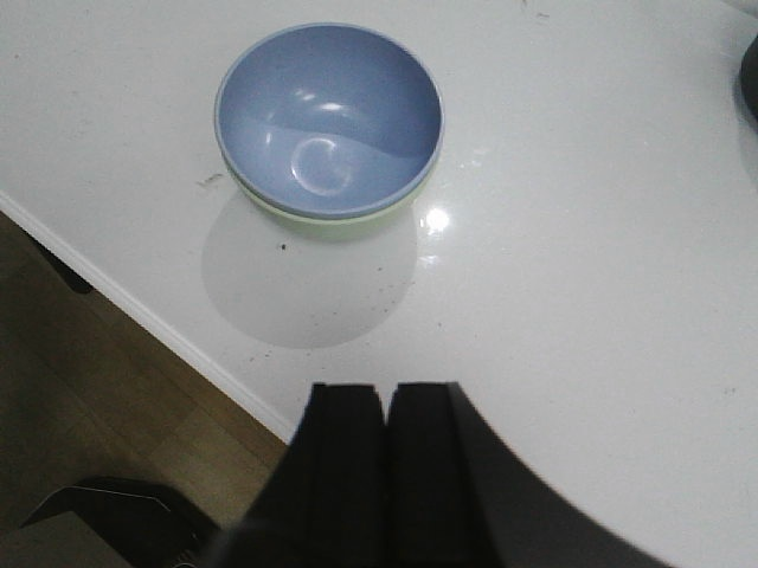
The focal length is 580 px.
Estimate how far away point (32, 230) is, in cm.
38.6
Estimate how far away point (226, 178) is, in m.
0.407
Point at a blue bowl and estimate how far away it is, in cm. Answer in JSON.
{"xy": [329, 111], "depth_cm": 39.9}
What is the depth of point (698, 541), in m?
0.312
